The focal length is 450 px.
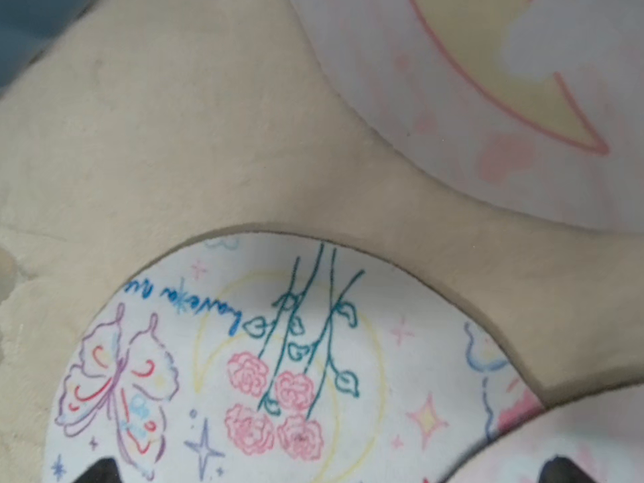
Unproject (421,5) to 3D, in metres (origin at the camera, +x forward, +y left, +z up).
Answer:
(0.110, -0.025, 0.054)

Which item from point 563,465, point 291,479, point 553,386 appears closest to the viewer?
point 563,465

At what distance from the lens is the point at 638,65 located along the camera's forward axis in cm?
9.8

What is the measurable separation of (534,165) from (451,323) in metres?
0.042

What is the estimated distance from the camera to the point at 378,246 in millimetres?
121

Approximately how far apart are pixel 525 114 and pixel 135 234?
0.378 feet

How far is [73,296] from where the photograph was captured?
0.495 ft

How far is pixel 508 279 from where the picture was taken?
0.112 metres

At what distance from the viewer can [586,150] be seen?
103 millimetres

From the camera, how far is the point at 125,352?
0.146m

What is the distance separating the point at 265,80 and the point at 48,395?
12.5 cm

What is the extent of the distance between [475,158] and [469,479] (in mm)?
78

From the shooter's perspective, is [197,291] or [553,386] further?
[197,291]

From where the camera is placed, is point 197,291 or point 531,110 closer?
point 531,110

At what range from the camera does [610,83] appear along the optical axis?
10.0 cm

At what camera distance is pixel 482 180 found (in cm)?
11.0

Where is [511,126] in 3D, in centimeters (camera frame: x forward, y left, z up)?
(10.7, -4.6, 2.6)

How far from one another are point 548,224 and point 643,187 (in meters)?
0.021

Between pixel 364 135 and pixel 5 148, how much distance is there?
122 mm

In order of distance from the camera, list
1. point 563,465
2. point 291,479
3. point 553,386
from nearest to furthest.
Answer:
point 563,465 < point 553,386 < point 291,479

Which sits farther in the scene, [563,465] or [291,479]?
[291,479]

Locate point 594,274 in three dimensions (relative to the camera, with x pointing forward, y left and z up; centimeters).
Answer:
(10.7, -6.5, -0.7)

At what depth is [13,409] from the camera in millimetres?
163
